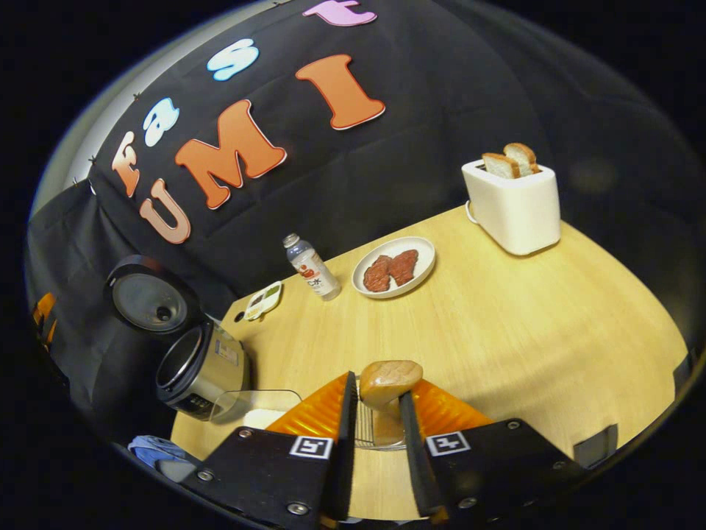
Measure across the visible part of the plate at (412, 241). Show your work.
Actual size: about 20.5 cm
Edge pixels: (355, 287), (434, 248)
Apparent size = sqrt((434 - 355)^2 + (287 - 248)^2) = 88 px
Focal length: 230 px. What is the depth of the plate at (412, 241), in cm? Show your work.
Distance from the camera = focal length * actual size / apparent size = 230 * 20.5 / 88 = 53.6 cm
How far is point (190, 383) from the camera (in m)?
0.260
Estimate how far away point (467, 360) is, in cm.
27.0
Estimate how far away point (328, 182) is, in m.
0.639
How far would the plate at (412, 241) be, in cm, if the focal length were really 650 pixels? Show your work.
Distance from the camera = focal length * actual size / apparent size = 650 * 20.5 / 88 = 151.4 cm
